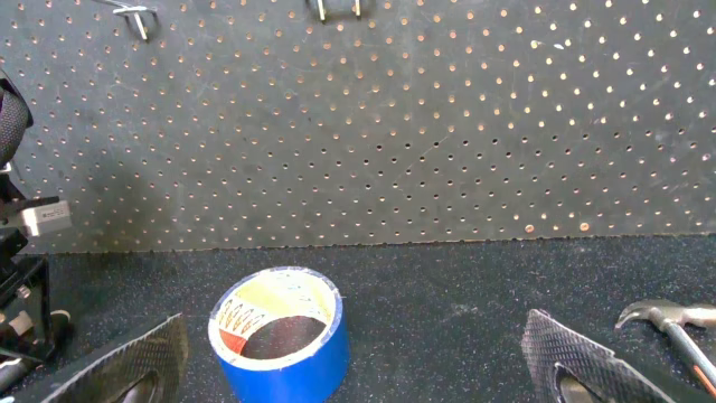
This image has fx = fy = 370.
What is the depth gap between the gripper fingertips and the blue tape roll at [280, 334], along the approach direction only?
13.1 cm
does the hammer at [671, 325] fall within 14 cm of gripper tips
no
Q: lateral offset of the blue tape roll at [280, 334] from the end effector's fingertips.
left 6.3 cm
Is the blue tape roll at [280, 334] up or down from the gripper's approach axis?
down
